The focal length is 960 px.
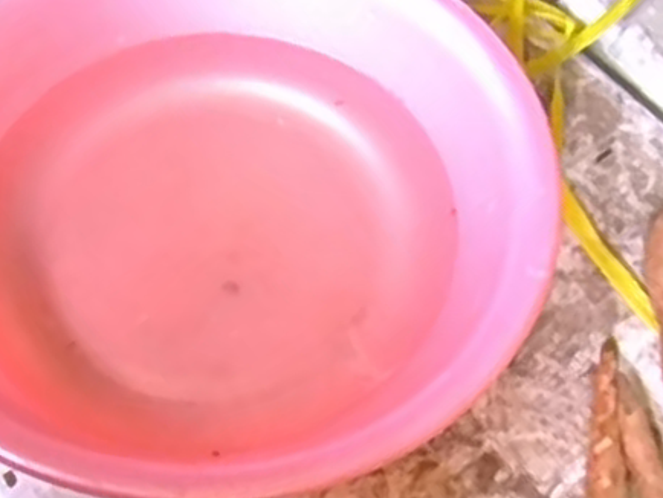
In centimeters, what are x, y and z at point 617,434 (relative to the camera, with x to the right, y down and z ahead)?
(17.1, 11.2, 60.6)

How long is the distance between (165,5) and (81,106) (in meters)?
0.097

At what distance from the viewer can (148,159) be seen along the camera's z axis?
26.47 inches

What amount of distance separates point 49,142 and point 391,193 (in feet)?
0.803

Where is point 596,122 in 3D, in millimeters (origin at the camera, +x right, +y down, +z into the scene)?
(197, -95, 750)

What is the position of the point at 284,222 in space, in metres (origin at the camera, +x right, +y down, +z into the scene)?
(-0.033, -0.019, 0.670)

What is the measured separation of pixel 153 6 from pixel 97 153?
11.8cm

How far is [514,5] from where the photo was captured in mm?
788

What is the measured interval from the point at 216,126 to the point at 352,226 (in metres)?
0.124

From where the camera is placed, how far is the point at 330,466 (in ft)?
1.593

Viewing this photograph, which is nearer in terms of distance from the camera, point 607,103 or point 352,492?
point 352,492

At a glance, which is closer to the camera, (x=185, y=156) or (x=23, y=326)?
(x=23, y=326)

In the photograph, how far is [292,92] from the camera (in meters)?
0.699

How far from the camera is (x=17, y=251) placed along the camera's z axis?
63.0cm

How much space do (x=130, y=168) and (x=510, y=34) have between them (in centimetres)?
32.5

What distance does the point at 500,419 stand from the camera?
624mm

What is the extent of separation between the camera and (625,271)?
68.6 cm

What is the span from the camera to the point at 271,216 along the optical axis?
671 millimetres

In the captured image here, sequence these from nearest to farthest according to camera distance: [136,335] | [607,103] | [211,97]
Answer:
[136,335], [211,97], [607,103]

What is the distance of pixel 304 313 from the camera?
0.642 metres

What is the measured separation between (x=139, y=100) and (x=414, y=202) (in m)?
0.212

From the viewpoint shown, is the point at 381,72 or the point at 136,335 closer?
the point at 136,335

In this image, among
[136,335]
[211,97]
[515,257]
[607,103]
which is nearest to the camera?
[515,257]
